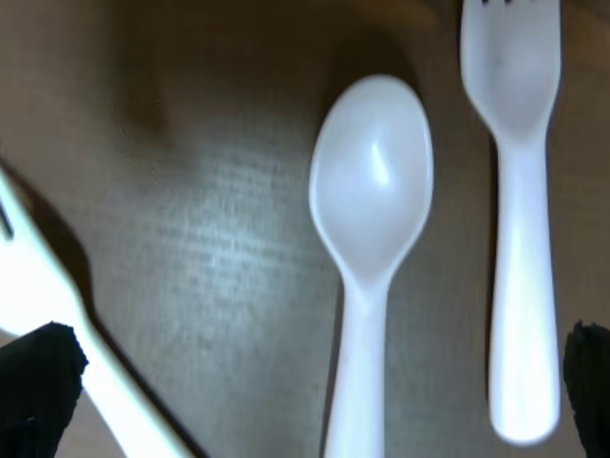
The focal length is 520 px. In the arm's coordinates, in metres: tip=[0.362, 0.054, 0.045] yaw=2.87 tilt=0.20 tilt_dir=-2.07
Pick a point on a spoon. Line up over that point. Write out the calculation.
Spoon: at (372, 172)
Going straight down, the gripper lands at: (306, 235)
Offset right in the picture ≈ 0.017 m
Offset up in the picture ≈ 0.021 m
Picture right, in the arm's axes = (cos(yaw), sin(yaw)) = (cos(2.87), sin(2.87)) = (-0.963, 0.268)
Picture up, in the arm's axes = (-sin(yaw), cos(yaw)) = (-0.268, -0.963)
Move = offset right · picture right + offset up · picture up = 0.017 · (-0.963, 0.268) + 0.021 · (-0.268, -0.963) = (-0.022, -0.016) m
Target = tip + move = (0.362, 0.054) + (-0.022, -0.016) = (0.340, 0.038) m
Length of the move = √((-0.022)² + (-0.016)²) = 0.027 m
Lined up before the move (within 0.02 m)? 0.027 ≥ 0.02, so no
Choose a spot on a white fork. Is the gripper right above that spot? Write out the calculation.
White fork: at (511, 28)
Going straight down, the gripper lands at: (306, 235)
Offset right in the picture ≈ 0.052 m
Offset up in the picture ≈ 0.058 m
Picture right, in the arm's axes = (cos(yaw), sin(yaw)) = (cos(2.87), sin(2.87)) = (-0.963, 0.268)
Picture up, in the arm's axes = (-sin(yaw), cos(yaw)) = (-0.268, -0.963)
Move = offset right · picture right + offset up · picture up = 0.052 · (-0.963, 0.268) + 0.058 · (-0.268, -0.963) = (-0.066, -0.042) m
Target = tip + move = (0.362, 0.054) + (-0.066, -0.042) = (0.296, 0.012) m
Length of the move = √((-0.066)² + (-0.042)²) = 0.078 m
Lined up (within 0.02 m)? 0.078 ≥ 0.02, so no
